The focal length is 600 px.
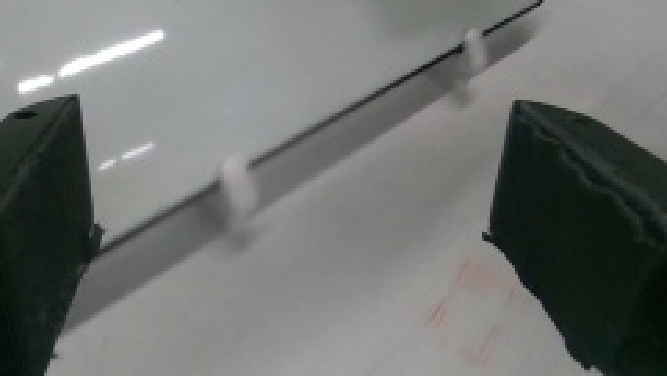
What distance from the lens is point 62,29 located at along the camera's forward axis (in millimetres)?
173

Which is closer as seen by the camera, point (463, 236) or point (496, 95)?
point (463, 236)

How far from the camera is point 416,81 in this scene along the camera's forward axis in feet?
1.129

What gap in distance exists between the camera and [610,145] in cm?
9.6

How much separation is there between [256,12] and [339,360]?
0.442ft

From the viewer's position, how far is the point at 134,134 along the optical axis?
0.640 ft

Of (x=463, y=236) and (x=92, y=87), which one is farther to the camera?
(x=463, y=236)

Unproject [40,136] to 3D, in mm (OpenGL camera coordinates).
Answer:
(-44, 8, -85)

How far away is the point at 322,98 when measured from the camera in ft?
0.844

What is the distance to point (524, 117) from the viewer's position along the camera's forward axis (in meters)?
0.105

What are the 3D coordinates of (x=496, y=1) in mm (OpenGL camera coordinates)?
(89, 104, -348)

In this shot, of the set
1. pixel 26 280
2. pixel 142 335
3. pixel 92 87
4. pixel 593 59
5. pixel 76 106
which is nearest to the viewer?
pixel 26 280

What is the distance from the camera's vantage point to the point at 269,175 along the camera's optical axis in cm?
26.8

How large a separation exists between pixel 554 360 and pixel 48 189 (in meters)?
0.226

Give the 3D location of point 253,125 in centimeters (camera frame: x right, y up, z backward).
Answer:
(-3.2, 2.4, -23.2)

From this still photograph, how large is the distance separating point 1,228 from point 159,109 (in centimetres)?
13.8

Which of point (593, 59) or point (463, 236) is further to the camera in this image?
point (593, 59)

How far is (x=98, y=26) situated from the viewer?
0.182m

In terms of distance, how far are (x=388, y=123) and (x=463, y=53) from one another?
0.056 metres

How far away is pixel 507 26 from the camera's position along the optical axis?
1.342ft

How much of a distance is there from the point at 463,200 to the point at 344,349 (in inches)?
4.15

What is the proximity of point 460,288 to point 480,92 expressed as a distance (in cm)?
13.7

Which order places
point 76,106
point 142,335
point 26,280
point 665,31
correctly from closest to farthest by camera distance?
point 26,280, point 76,106, point 142,335, point 665,31
